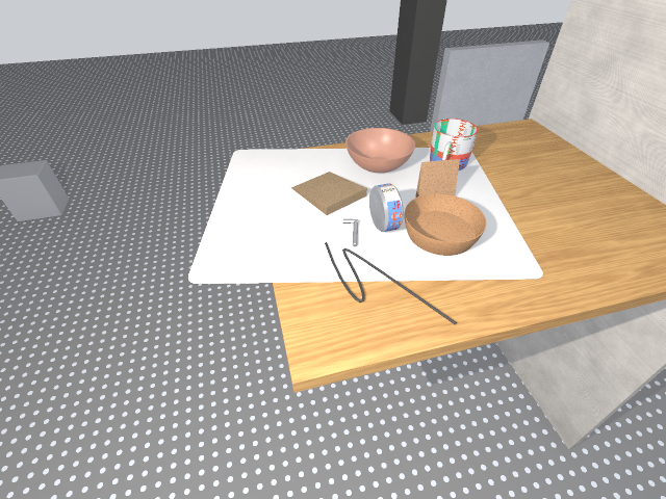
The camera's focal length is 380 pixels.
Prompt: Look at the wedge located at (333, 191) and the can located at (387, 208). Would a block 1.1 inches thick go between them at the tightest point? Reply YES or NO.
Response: YES

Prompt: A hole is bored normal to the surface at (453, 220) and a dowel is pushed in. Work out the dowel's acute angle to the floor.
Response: 89°

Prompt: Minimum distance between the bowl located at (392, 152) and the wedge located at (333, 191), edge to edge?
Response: 1.7 inches

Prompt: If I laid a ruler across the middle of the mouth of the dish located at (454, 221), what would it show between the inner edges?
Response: 5.5 inches

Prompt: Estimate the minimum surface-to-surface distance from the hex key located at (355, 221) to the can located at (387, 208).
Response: 1.0 inches

